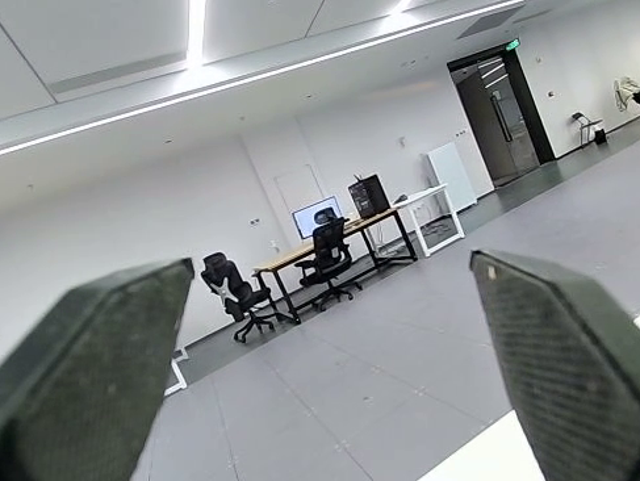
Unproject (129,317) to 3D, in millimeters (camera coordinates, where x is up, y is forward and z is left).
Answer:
(-14, 69, 34)

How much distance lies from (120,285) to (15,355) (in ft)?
0.059

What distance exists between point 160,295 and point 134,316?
0.034 feet

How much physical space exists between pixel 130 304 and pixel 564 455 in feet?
0.256

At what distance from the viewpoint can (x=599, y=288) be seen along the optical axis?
0.067 metres

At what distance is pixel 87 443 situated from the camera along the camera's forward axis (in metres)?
0.059

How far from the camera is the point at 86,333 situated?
0.060 metres

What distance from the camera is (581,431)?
6.1 centimetres

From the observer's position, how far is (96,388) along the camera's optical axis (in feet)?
0.199

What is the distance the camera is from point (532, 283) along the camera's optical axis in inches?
2.81

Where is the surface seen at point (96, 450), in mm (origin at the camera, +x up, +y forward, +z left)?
(-33, 60, 35)

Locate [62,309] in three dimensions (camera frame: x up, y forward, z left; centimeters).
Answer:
(-1.1, 6.3, 4.2)

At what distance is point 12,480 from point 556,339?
0.262ft

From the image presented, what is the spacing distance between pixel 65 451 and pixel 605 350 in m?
0.077

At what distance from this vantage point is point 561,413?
66 millimetres

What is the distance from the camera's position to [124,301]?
0.223 ft

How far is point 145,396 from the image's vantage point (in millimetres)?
74
